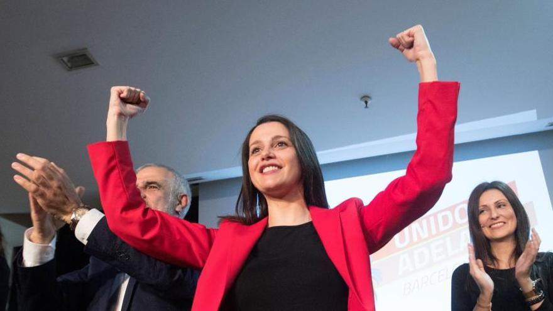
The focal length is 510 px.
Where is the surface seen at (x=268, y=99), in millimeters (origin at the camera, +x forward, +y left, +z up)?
(4000, 66, 436)

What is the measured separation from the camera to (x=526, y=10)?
3020mm

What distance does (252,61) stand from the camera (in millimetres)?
3475

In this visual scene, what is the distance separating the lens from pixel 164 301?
1.42 metres

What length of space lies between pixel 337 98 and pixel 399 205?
115 inches

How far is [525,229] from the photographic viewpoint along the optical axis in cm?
230

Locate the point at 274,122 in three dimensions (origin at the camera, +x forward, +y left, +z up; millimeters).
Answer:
(1478, 6, 96)

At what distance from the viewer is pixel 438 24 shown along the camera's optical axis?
3.11m

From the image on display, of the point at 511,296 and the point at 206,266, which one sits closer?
the point at 206,266

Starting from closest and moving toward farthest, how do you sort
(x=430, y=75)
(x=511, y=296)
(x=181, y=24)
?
1. (x=430, y=75)
2. (x=511, y=296)
3. (x=181, y=24)

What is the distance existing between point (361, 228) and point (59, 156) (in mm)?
4374

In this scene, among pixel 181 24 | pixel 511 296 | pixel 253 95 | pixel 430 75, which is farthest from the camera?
pixel 253 95

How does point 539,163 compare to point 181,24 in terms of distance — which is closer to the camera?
point 181,24

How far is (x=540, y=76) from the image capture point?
3.78m

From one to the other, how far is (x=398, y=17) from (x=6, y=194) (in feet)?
16.1

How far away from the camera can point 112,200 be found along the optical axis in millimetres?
1219

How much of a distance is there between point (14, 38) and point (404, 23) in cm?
238

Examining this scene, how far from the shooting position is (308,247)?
1209 mm

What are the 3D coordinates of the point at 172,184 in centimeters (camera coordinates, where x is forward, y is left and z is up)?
(197, 40, -11)

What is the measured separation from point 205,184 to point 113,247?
461 centimetres

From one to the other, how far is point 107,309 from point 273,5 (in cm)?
197

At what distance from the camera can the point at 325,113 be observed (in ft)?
13.9
